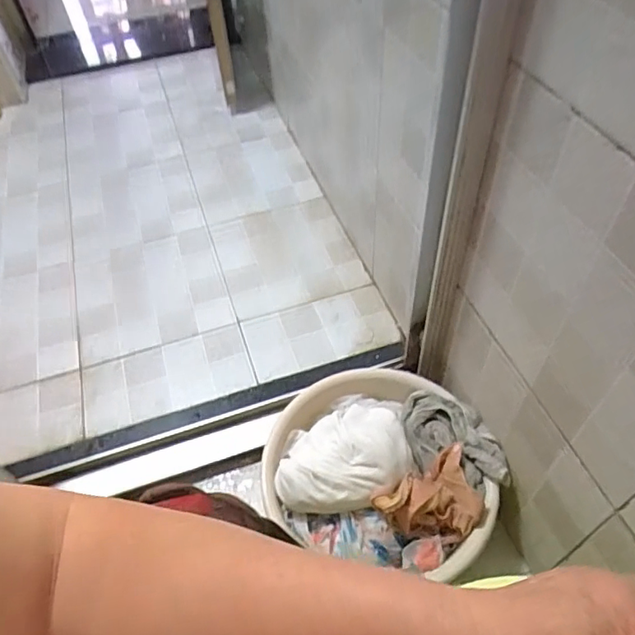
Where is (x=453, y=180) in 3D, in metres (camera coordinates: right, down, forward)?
(0.154, -0.154, 0.597)

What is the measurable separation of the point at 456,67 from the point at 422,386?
465 mm

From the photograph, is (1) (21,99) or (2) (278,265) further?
(1) (21,99)

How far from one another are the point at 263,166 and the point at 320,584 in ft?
4.041

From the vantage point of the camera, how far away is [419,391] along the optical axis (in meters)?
0.815

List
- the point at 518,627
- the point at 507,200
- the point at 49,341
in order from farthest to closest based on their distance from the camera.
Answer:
the point at 49,341 → the point at 507,200 → the point at 518,627

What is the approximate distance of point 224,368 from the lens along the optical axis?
0.968 metres

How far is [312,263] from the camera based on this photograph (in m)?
1.152

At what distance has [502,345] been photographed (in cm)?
65.6

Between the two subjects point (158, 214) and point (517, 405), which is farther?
point (158, 214)

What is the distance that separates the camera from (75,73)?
200.2 cm

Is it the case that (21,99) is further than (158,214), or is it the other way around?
(21,99)

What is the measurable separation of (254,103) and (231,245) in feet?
2.138

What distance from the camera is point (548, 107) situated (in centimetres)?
45.4

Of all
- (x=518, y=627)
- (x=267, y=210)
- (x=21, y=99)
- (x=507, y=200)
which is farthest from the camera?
(x=21, y=99)

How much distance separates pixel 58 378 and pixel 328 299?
528 millimetres

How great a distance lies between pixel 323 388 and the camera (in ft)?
2.734

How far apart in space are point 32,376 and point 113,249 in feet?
1.330

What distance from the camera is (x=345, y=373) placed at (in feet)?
2.738

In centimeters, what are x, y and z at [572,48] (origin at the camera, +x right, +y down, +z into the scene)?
(20.2, -21.4, 42.0)

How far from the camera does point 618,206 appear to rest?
41.6 cm

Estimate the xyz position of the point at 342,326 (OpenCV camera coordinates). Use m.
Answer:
(0.048, 0.017, 1.016)

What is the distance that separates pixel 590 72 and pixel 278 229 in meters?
0.885
